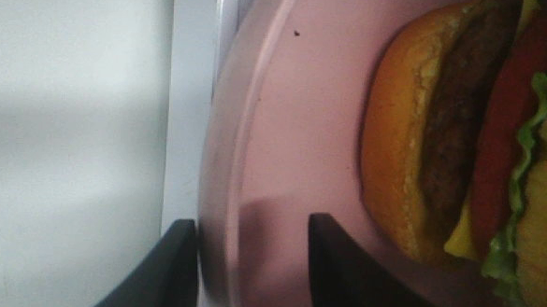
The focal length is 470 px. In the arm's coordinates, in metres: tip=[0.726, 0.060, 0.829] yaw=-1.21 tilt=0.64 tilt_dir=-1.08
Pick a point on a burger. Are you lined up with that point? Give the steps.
Burger: pixel (453, 154)
Spot straight below the gripper: (170, 194)
Error right in the image ≈ 0.083 m
Error up in the image ≈ 0.010 m
Image right, in the arm's axes = (cos(yaw), sin(yaw)) = (cos(-1.21), sin(-1.21)) = (0.353, -0.936)
Image up, in the arm's axes = (-sin(yaw), cos(yaw)) = (0.936, 0.353)
Move = error right · image right + error up · image up = 0.083 · (0.353, -0.936) + 0.010 · (0.936, 0.353) = (0.039, -0.074) m
Goal = tip + move = (0.726, 0.060) + (0.039, -0.074) = (0.765, -0.014) m
Length of the move = √(0.039² + (-0.074)²) = 0.084 m
Lined up (within 0.02 m)? 0.084 ≥ 0.02, so no
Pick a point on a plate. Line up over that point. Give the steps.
Plate: pixel (304, 97)
Spot straight below the gripper: (170, 194)
Error right in the image ≈ 0.049 m
Error up in the image ≈ 0.028 m
Image right, in the arm's axes = (cos(yaw), sin(yaw)) = (cos(-1.21), sin(-1.21)) = (0.353, -0.936)
Image up, in the arm's axes = (-sin(yaw), cos(yaw)) = (0.936, 0.353)
Move = error right · image right + error up · image up = 0.049 · (0.353, -0.936) + 0.028 · (0.936, 0.353) = (0.044, -0.036) m
Goal = tip + move = (0.726, 0.060) + (0.044, -0.036) = (0.770, 0.024) m
Length of the move = √(0.044² + (-0.036)²) = 0.057 m
Lined up already (within 0.02 m)? 0.057 ≥ 0.02, so no
